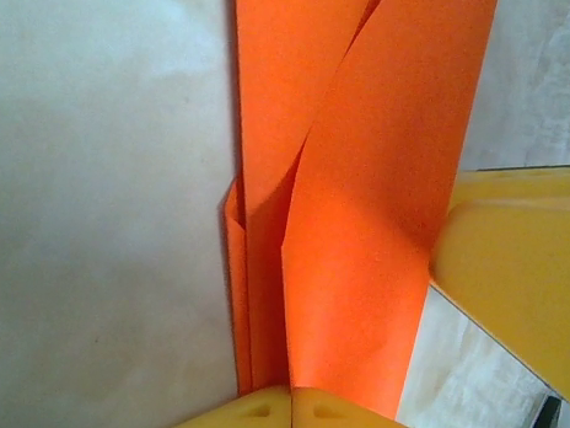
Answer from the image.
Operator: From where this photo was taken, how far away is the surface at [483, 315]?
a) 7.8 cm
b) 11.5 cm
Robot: a)
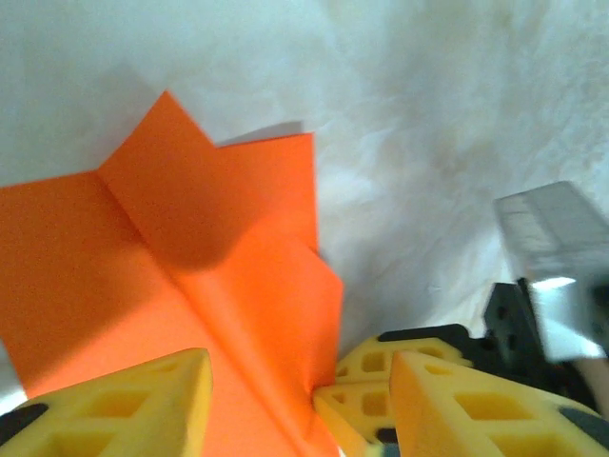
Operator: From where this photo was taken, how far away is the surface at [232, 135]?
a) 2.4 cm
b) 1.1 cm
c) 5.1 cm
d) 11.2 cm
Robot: d)
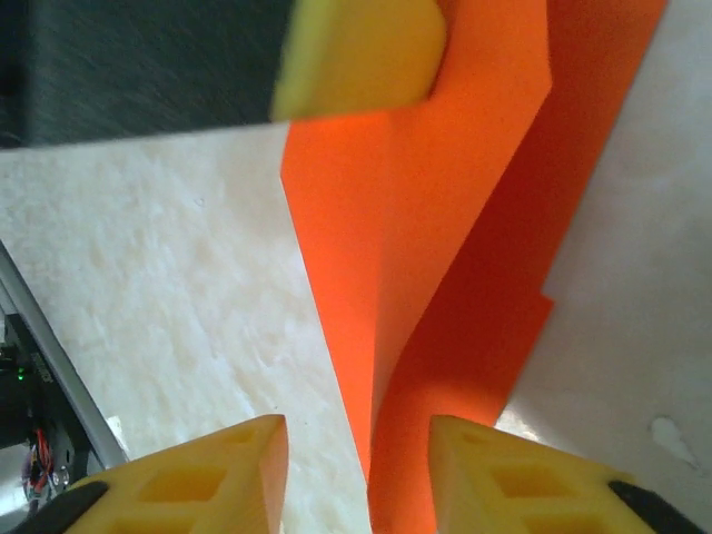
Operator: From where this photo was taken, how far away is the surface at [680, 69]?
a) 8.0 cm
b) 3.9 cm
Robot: a)
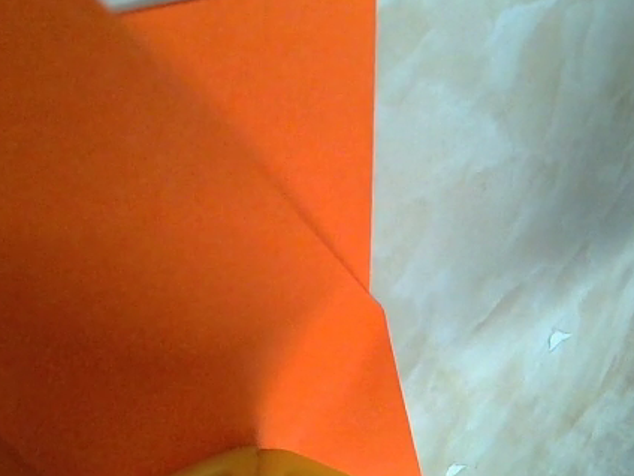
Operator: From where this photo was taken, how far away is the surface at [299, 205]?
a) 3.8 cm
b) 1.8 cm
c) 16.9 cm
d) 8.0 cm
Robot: d)
